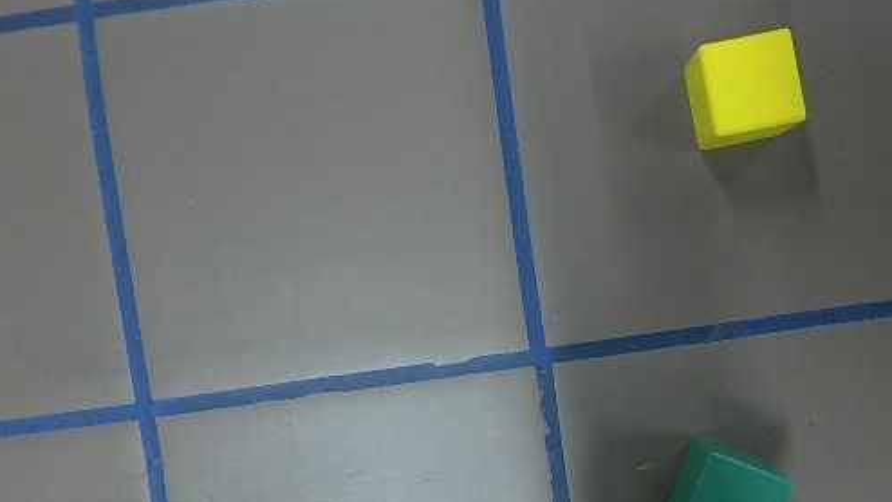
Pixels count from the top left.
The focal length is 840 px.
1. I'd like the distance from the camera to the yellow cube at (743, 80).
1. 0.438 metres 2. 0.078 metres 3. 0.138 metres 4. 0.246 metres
1
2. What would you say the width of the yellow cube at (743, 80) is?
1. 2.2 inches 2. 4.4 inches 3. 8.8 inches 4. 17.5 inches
1
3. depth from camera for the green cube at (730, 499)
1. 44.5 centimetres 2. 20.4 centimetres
1
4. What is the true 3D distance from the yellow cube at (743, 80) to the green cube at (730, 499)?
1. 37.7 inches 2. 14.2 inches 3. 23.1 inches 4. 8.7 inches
4
